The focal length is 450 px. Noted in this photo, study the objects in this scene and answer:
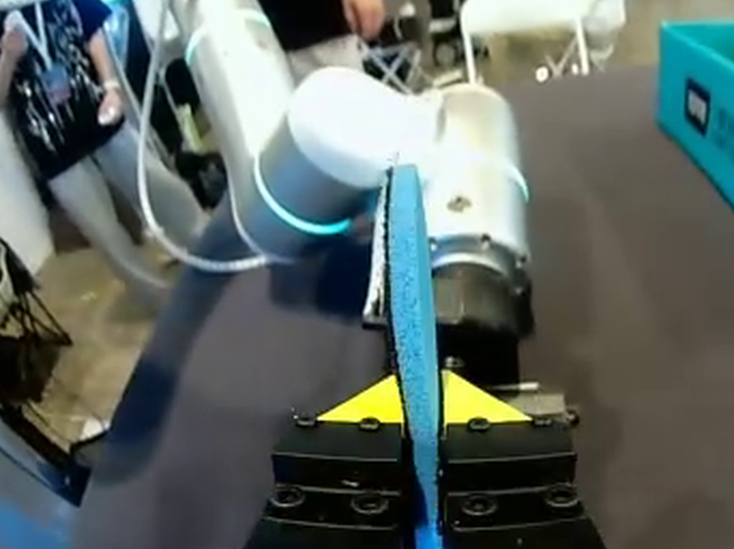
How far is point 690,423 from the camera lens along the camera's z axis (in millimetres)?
236

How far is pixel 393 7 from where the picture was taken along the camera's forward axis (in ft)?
7.626

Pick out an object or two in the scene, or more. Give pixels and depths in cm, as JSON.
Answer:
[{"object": "blue insole", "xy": [410, 389], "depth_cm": 10.4}]

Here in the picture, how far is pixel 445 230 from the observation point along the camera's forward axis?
11.26 inches

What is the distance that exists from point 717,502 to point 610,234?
273 millimetres

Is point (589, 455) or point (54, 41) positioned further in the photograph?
point (54, 41)

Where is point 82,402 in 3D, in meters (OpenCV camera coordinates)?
(-1.167, 0.557, 1.534)

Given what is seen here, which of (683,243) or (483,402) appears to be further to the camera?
(683,243)

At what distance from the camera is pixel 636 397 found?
10.54 inches

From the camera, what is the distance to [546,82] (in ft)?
2.223

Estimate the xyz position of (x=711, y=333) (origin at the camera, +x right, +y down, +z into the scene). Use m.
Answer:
(0.262, 0.057, 0.274)

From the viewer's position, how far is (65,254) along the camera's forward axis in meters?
2.606

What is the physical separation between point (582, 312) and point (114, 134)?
5.210 ft

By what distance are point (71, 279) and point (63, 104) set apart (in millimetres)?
1407

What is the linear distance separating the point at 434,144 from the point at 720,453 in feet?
1.013

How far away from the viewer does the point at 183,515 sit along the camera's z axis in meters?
0.298

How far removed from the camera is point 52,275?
2.436 metres

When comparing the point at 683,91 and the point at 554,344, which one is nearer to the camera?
the point at 554,344
